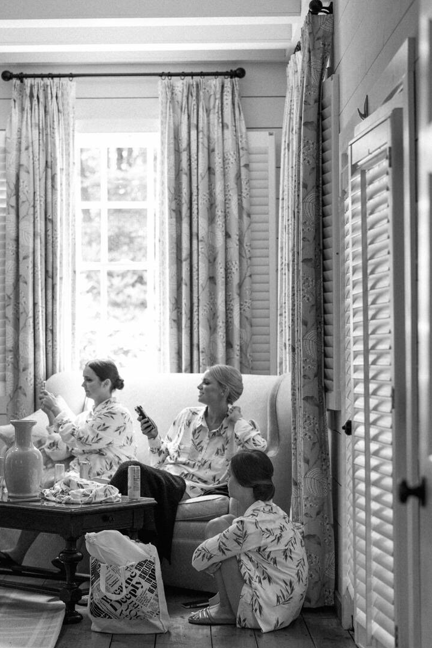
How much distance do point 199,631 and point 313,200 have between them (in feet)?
6.61

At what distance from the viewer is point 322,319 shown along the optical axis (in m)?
4.79

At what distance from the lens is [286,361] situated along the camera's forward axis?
19.4ft

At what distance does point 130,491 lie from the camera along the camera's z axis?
4.87 m

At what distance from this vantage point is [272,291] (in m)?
6.60

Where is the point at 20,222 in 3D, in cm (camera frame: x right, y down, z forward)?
(-126, -65, 650)

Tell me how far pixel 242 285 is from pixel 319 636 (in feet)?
8.80

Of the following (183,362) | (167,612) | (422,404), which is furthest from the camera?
(183,362)

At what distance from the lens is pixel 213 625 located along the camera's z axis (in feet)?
14.9

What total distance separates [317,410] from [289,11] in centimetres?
215

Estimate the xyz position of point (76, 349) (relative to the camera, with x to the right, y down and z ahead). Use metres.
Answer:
(-0.91, 0.17, 6.64)

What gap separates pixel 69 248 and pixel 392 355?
150 inches

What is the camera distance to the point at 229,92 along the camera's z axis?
6595 mm

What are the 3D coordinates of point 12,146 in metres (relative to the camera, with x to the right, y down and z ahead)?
(-1.31, -1.15, 6.52)

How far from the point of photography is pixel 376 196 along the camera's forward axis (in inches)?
132

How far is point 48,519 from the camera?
4.66 metres

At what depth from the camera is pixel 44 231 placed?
6521 millimetres

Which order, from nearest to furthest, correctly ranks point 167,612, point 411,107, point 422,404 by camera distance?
point 422,404, point 411,107, point 167,612

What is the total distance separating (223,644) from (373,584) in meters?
1.03

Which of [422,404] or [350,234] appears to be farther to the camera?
[350,234]

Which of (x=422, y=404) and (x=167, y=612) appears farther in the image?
(x=167, y=612)

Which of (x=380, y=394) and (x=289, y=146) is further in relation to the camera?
(x=289, y=146)

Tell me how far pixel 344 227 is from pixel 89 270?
9.96 ft
